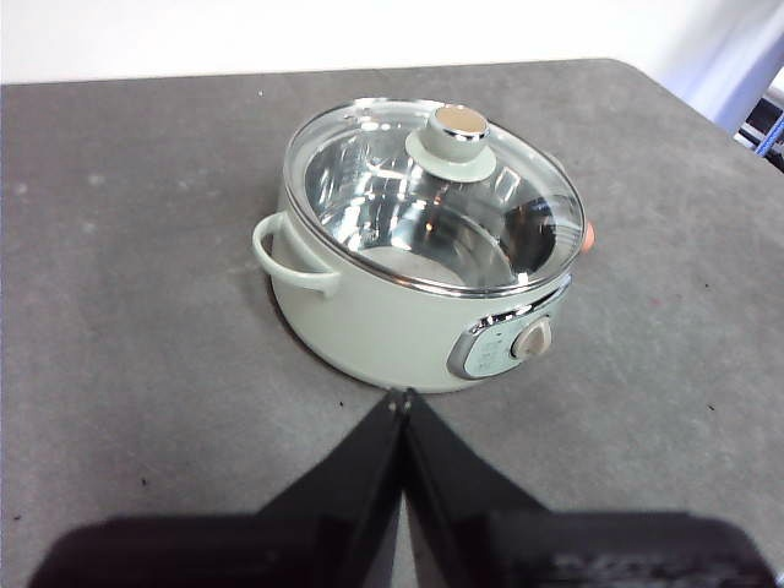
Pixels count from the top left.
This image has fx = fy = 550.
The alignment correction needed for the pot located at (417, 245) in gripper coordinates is 2cm to the right and 8cm down.
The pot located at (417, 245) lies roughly 43cm from the fingertips.
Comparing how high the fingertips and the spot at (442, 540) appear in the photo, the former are higher.
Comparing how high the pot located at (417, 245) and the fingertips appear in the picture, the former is higher.
